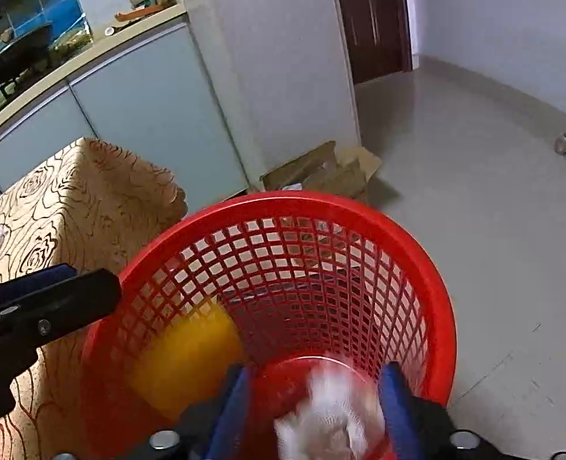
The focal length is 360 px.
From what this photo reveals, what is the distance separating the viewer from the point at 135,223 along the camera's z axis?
54.7cm

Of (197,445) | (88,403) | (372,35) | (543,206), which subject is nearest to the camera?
(197,445)

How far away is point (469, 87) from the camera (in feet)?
5.61

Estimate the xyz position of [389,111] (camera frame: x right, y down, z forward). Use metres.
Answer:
(0.506, -0.601, 1.643)

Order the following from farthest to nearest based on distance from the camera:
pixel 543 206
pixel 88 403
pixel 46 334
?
1. pixel 543 206
2. pixel 88 403
3. pixel 46 334

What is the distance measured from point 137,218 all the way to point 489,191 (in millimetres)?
1112

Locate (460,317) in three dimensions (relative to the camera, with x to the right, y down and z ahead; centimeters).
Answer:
(45.8, 21.5, 81.7)

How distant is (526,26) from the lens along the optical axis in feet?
3.94

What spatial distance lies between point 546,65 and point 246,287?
179.9 centimetres

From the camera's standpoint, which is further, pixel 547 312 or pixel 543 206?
pixel 543 206

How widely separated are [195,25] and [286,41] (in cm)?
28.5

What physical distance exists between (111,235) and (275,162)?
66.3cm

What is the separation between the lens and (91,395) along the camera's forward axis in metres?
0.16

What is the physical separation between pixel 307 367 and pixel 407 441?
0.23m

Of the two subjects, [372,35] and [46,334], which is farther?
[372,35]

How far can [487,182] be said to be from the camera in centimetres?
114.0

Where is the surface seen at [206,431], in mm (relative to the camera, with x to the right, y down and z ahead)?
(-20, 48, 75)

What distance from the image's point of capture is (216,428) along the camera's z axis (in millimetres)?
76

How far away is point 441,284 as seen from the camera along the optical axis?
0.16m

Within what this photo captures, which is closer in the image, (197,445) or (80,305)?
(197,445)

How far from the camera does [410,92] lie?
5.784ft

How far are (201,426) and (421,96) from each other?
1956 millimetres

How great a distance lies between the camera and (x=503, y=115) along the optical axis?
1.44 metres
